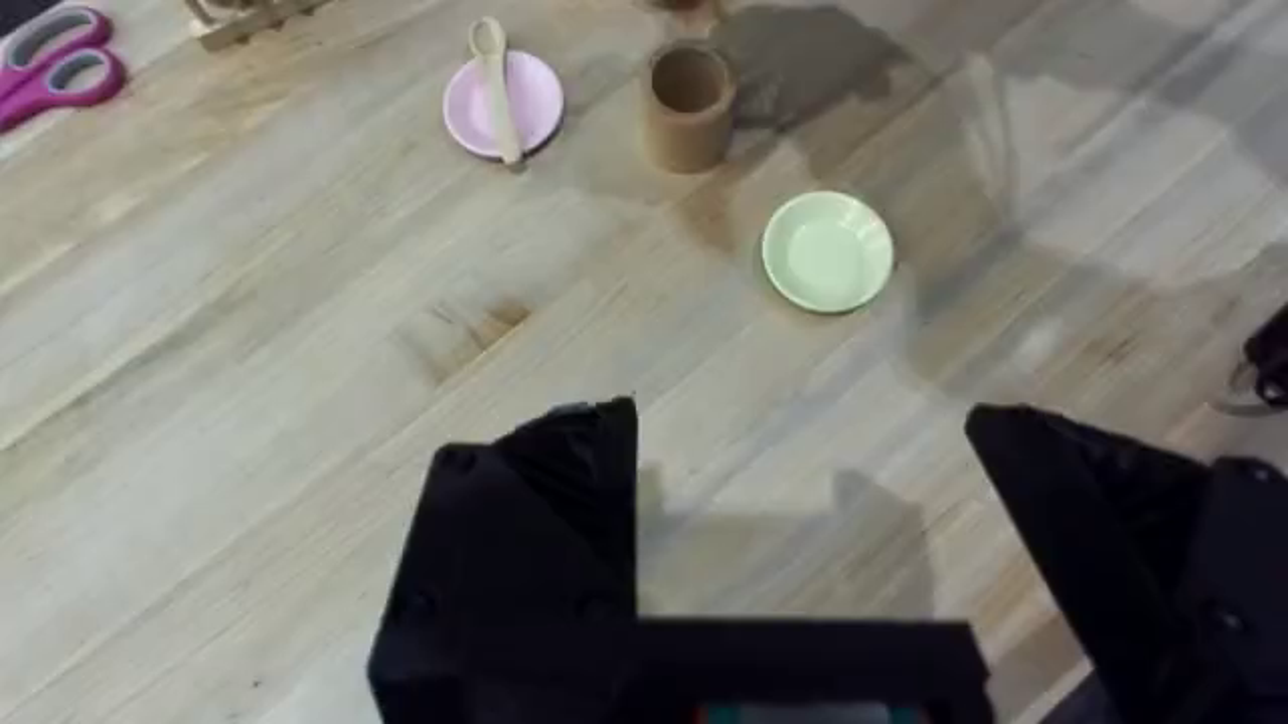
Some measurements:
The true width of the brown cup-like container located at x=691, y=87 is 0.050 metres.
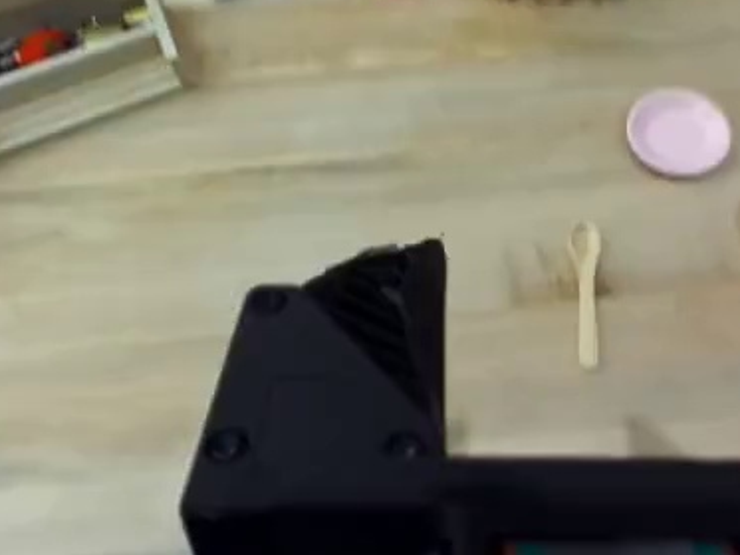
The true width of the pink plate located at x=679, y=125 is 0.079 metres.
